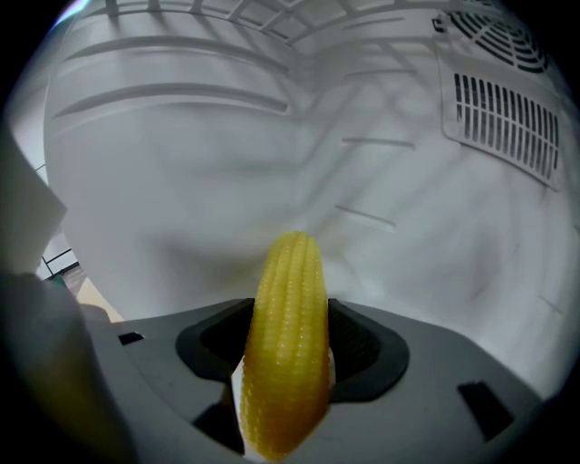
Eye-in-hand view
Input: How much larger is the depth of the spot at pixel (x=288, y=285) than that of the corn near (x=288, y=336) in centimetres? Return JSON.
Output: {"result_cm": 2.1}
Input: What is the depth value of the spot at pixel (x=280, y=217) in centimetres? Return JSON.
Output: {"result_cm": 13.1}
Input: what depth is the spot at pixel (x=285, y=337) at
In centimetres, please. Return JSON.
Output: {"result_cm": 6.6}
Input: Which is farther from the spot the photo was taken from, the spot at pixel (x=345, y=125) or the spot at pixel (x=318, y=236)? Return JSON.
Output: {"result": "spot at pixel (x=318, y=236)"}
Input: When you look at this photo, can you tell me which of the two, the spot at pixel (x=319, y=297) or the spot at pixel (x=273, y=344), is positioned farther away from the camera that took it? Return JSON.
Output: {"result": "spot at pixel (x=319, y=297)"}
Input: How much is the distance from the spot at pixel (x=285, y=337) to the corn near (x=288, y=336) in centimetres? Return JSON.
Output: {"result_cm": 0.2}
